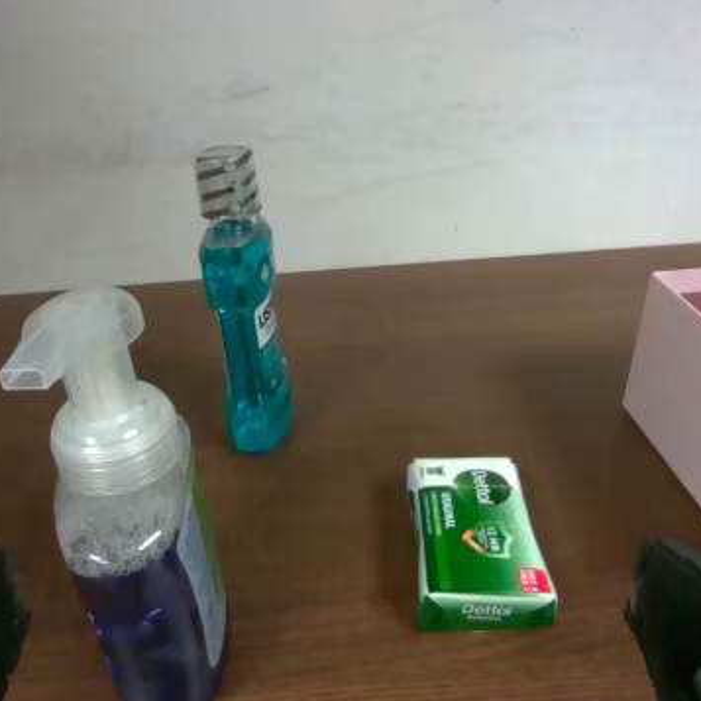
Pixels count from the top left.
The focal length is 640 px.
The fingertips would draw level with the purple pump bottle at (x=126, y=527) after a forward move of 7.7 centimeters.
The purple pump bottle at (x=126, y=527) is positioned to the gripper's left.
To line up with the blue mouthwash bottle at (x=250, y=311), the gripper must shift left.
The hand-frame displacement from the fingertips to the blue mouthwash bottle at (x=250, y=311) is 4.5 centimeters to the left, 6.0 centimeters down and 24.7 centimeters forward.
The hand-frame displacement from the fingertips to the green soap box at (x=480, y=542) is 6.4 centimeters to the right, 12.6 centimeters down and 14.3 centimeters forward.
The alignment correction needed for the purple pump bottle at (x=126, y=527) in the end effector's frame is 6.2 centimeters to the left and 5.9 centimeters down.
